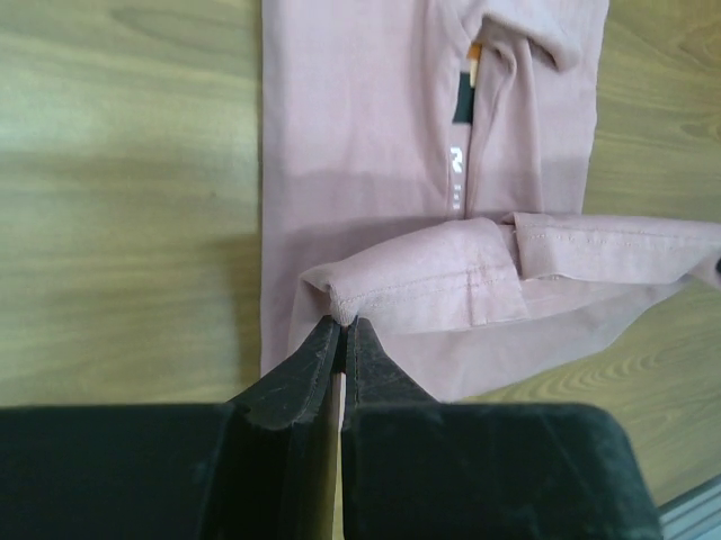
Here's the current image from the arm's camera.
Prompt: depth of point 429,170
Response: Roughly 25 cm from the viewpoint.

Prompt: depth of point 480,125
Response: Roughly 26 cm from the viewpoint.

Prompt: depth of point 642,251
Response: Roughly 21 cm from the viewpoint.

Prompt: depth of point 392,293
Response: Roughly 16 cm from the viewpoint.

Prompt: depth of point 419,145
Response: Roughly 24 cm from the viewpoint.

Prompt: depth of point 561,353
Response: Roughly 26 cm from the viewpoint.

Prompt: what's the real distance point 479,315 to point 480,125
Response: It's about 13 cm.

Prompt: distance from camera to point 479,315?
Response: 18 cm, roughly.

